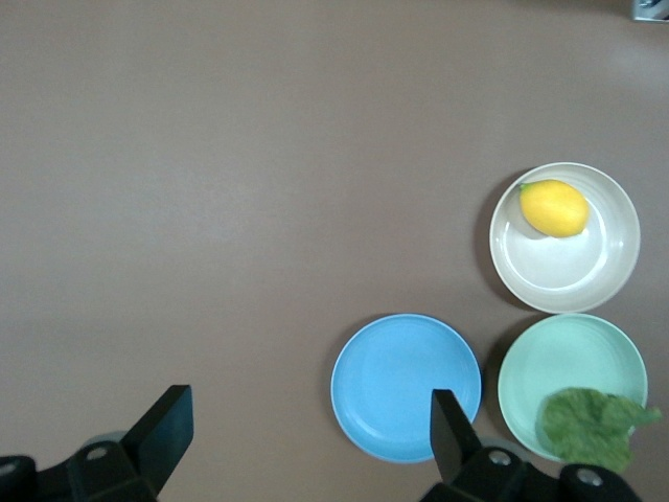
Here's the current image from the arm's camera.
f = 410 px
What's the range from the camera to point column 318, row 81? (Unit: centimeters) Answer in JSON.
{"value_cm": 54.4}
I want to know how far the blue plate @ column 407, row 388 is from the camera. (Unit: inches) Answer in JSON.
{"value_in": 21.6}
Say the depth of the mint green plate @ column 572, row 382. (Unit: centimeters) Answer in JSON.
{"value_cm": 54.9}
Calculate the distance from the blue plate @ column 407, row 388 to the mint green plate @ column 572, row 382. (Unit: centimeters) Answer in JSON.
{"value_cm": 22.6}
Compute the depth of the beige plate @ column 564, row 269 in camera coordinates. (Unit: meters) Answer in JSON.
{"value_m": 0.543}
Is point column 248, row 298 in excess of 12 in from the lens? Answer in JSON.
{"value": true}
